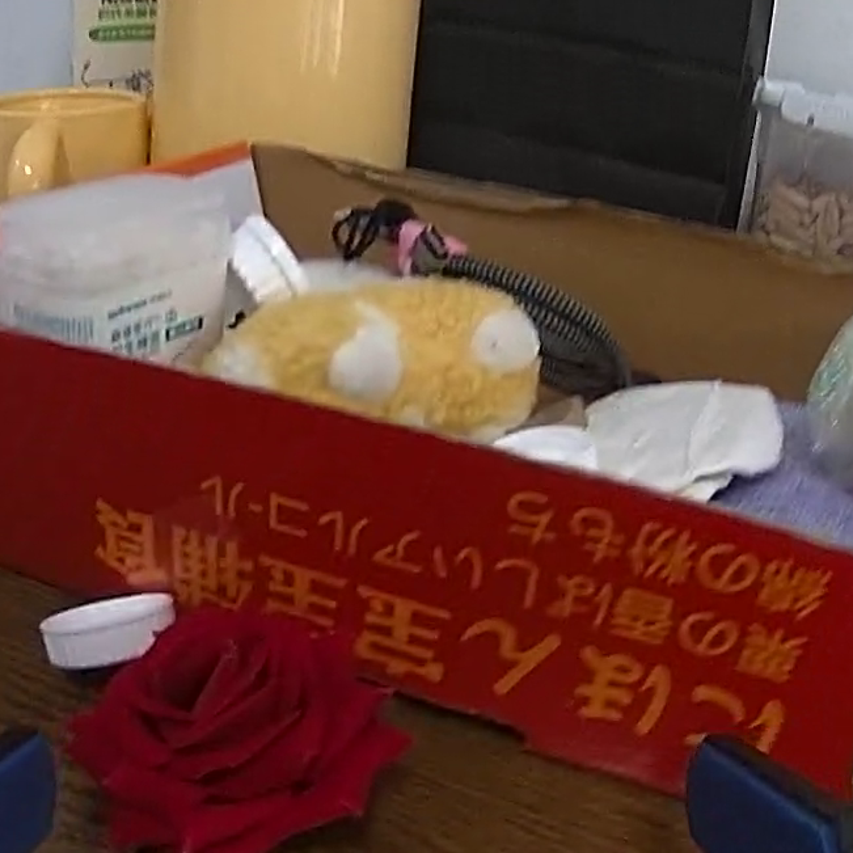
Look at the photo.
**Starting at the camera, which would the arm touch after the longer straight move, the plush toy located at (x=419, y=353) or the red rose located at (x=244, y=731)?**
the plush toy

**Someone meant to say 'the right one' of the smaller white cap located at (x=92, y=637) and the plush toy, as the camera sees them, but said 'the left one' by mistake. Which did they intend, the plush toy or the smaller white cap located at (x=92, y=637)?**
the plush toy

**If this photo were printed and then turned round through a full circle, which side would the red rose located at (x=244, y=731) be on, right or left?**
left

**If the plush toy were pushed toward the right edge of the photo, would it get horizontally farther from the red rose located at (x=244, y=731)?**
yes

